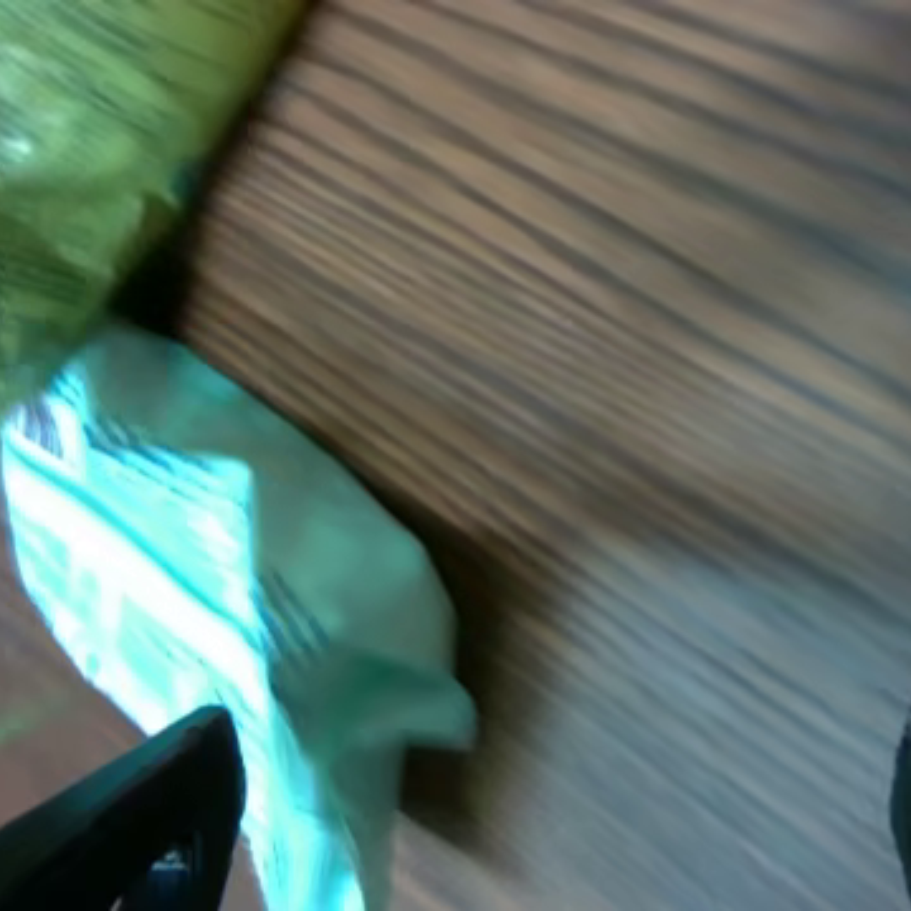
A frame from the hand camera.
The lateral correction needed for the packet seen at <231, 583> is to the left.
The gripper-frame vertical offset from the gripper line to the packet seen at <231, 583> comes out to 0.3 inches up.
